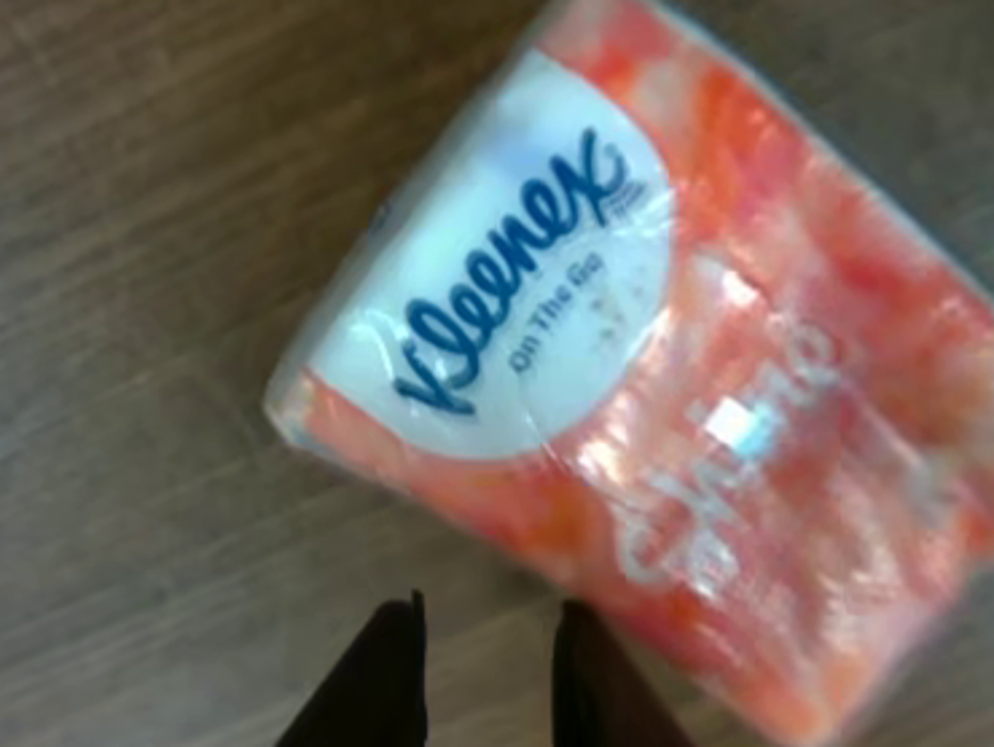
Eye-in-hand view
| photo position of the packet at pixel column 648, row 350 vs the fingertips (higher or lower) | Higher. |
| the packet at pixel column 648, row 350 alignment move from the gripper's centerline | 0.6 inches to the right, then 1.4 inches up. |
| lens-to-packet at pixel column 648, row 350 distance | 3.2 inches. |
